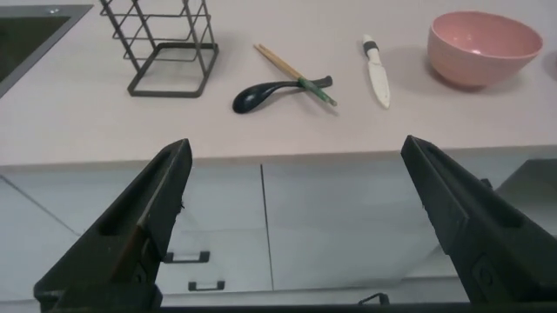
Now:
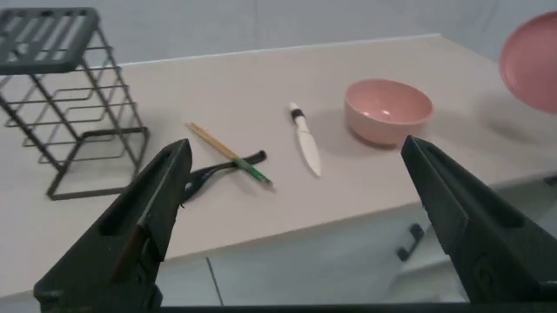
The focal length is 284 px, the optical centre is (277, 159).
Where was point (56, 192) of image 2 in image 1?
[135, 89]
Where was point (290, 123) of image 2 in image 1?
[361, 55]
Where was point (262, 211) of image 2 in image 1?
[321, 131]
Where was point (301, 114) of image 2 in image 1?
[375, 46]
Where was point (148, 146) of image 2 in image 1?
[216, 61]
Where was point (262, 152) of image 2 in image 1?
[329, 78]
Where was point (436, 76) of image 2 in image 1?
[552, 20]
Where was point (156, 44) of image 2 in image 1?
out of view
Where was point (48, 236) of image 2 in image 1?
[126, 124]
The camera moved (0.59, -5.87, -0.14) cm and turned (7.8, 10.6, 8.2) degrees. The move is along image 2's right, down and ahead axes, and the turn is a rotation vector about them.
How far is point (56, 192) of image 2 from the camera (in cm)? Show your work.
Match in image 1: (135, 89)
Lens distortion: small
Without the rotation = (135, 89) rotated by (-7.8, -10.6, -8.2) degrees = (59, 150)
Shift in y = 150 - 192 = -42 px
Pixels from centre = 150 - 159 = -9 px
Depth = (focal length × move down - pixels from centre × move ahead) / shift = (284 × (-5.87) - (-9) × (-0.14)) / (-42) = (-1667.08 - 1.26) / (-42) = -1668.34 / (-42) = 39.7 cm
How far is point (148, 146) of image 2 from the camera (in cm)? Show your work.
Match in image 1: (216, 61)
Lens distortion: small
Without the rotation = (216, 61) rotated by (-7.8, -10.6, -8.2) degrees = (150, 111)
Shift in y = 111 - 146 = -35 px
Pixels from centre = 111 - 159 = -48 px
Depth = (focal length × move down - pixels from centre × move ahead) / shift = (284 × (-5.87) - (-48) × (-0.14)) / (-35) = (-1667.08 - 6.72) / (-35) = -1673.8 / (-35) = 47.8 cm
